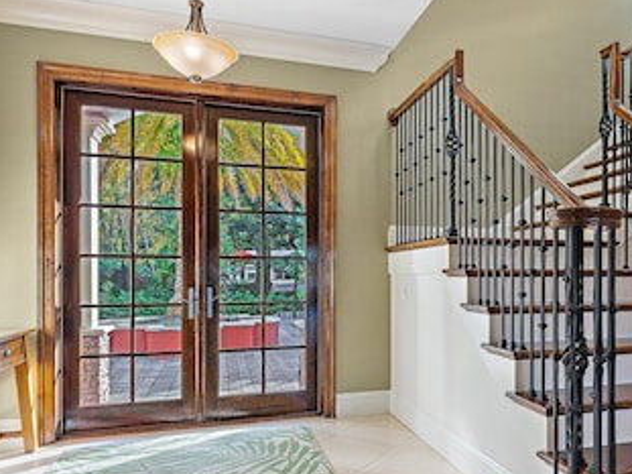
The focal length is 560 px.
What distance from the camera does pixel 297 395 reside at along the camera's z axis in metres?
4.29

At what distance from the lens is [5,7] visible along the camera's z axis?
401 centimetres

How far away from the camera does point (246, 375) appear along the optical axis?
13.9ft

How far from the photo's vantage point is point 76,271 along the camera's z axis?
162 inches

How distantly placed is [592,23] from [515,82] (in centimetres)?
109

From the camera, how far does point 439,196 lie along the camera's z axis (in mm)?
4042

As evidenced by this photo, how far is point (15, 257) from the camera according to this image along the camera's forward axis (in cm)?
400

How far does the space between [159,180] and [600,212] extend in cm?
319

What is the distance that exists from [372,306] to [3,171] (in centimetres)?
257

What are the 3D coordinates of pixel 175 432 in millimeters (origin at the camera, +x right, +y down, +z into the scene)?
(-926, 1352, 4007)

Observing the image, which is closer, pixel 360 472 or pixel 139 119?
pixel 360 472

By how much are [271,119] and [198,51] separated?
1.20 meters

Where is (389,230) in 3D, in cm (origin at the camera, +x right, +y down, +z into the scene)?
(59, -4, 437)

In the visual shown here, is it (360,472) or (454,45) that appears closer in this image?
(360,472)

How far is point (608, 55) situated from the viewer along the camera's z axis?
335 cm

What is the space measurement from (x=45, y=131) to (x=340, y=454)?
279cm

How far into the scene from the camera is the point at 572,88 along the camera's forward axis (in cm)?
493

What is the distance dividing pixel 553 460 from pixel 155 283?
2998 mm

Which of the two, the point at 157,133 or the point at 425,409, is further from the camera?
the point at 157,133

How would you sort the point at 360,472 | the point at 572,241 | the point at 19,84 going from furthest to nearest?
the point at 19,84 > the point at 360,472 > the point at 572,241

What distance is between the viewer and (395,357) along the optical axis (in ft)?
13.7

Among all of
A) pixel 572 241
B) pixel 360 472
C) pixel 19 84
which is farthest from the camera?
pixel 19 84

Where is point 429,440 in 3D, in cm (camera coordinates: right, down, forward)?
(72, 128, 340)
